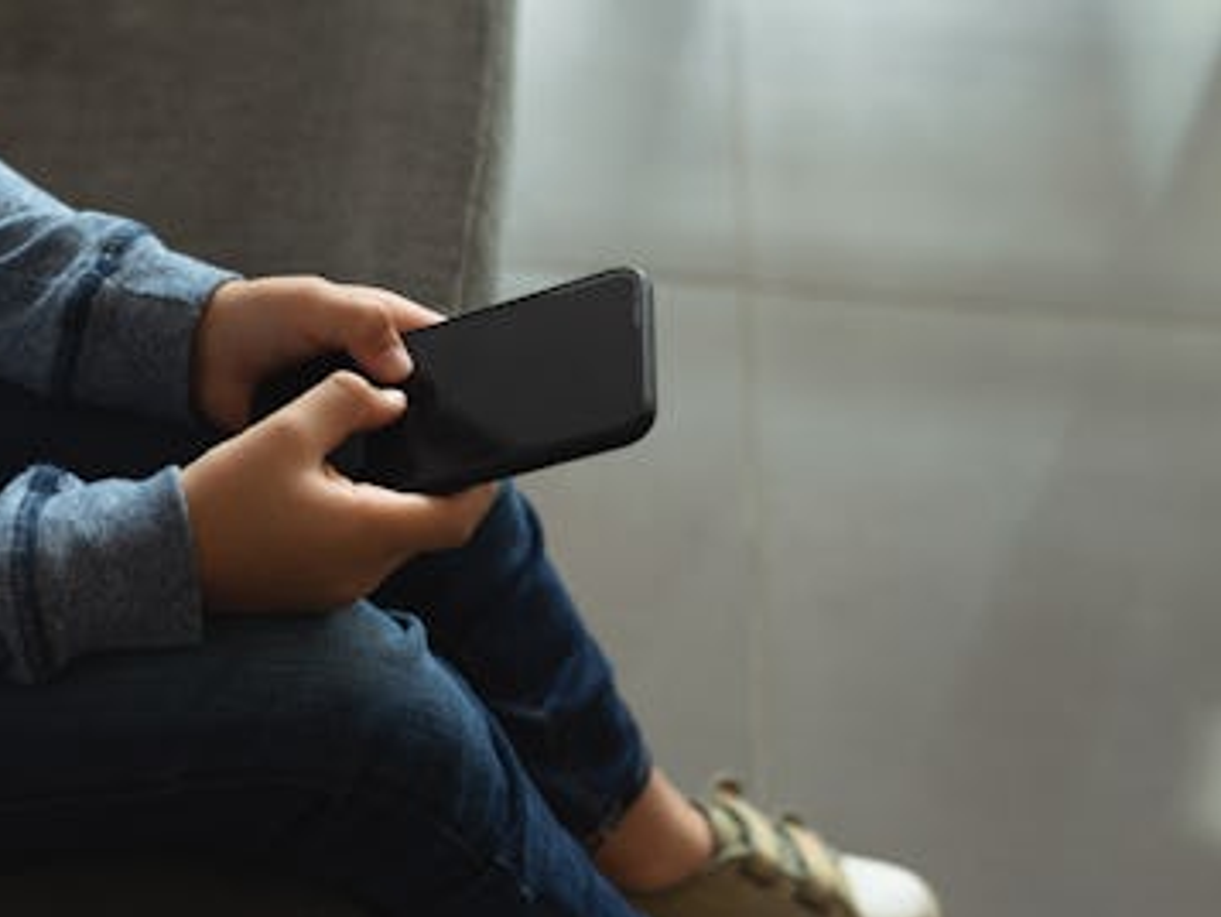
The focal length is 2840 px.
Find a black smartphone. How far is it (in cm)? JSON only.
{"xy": [507, 388], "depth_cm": 100.4}
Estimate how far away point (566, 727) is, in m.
1.090
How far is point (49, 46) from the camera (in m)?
1.265
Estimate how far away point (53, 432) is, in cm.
104.9
